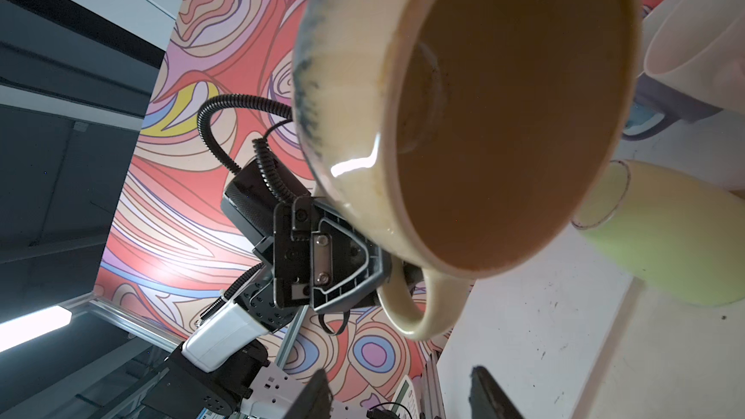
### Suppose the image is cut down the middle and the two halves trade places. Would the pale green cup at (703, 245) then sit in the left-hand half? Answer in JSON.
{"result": "yes"}

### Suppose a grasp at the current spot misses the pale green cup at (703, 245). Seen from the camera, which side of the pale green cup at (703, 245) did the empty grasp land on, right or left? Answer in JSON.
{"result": "left"}

